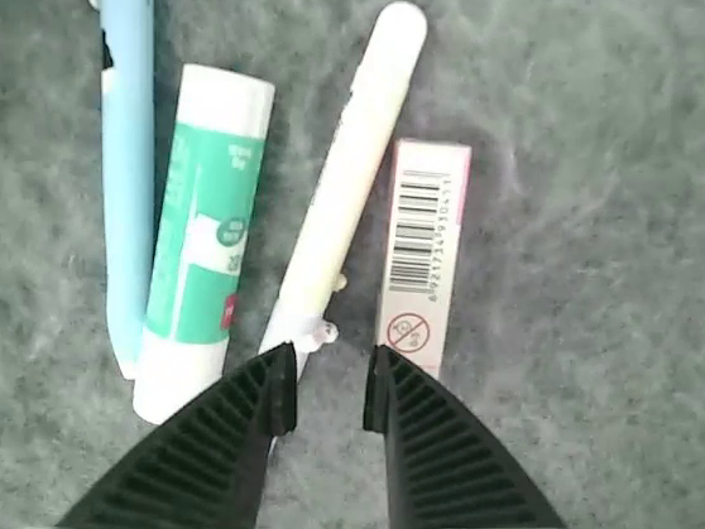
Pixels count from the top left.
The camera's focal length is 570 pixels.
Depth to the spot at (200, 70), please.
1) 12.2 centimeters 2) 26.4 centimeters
1
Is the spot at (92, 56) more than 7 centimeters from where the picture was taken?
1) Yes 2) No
1
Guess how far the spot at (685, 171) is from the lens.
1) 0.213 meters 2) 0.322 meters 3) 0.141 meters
3
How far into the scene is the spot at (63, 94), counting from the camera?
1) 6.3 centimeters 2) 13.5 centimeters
2
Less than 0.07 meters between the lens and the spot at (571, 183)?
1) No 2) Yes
1
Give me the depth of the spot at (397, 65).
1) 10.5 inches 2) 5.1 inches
2
